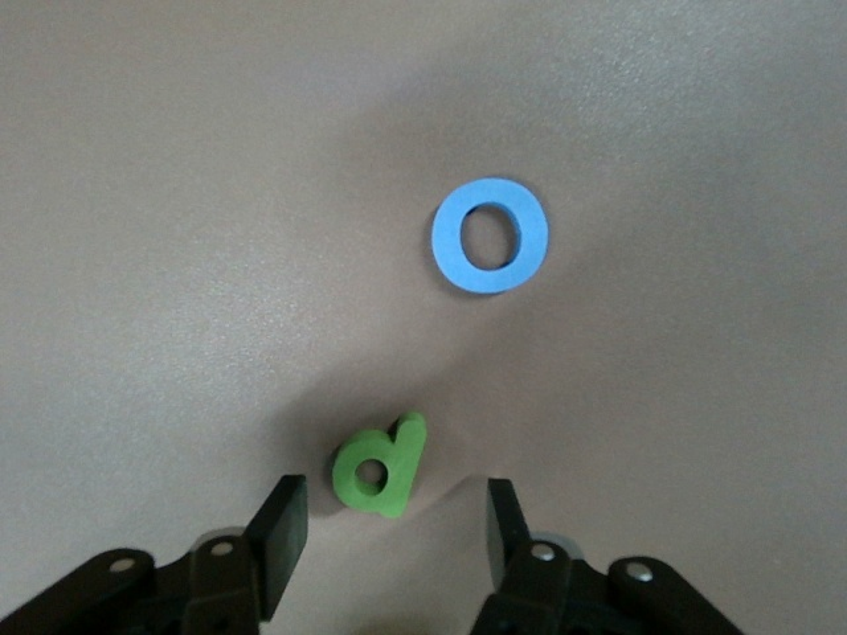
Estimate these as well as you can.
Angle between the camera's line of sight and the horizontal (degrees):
82 degrees
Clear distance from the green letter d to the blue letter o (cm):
4cm
